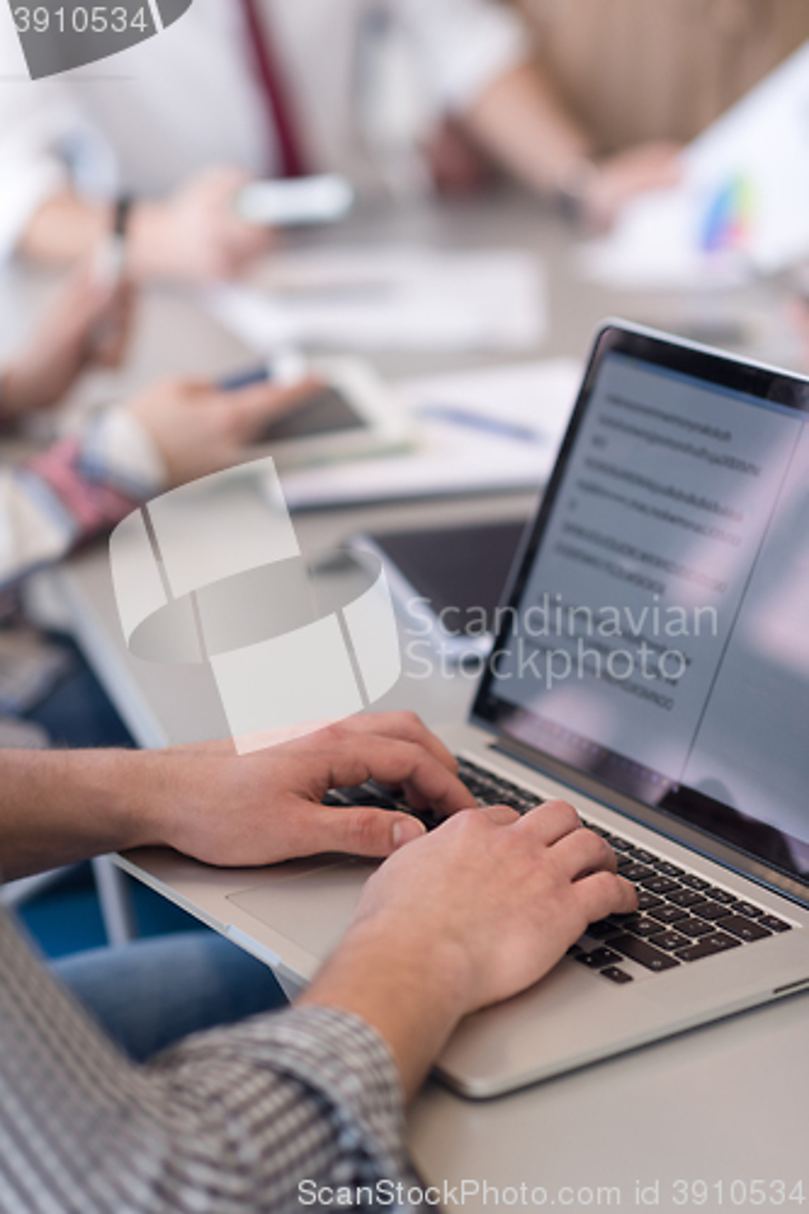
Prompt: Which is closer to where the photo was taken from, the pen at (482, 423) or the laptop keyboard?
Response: laptop keyboard

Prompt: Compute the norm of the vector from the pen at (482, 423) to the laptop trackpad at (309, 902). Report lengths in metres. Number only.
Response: 0.624

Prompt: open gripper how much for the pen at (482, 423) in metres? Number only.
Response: 0.011

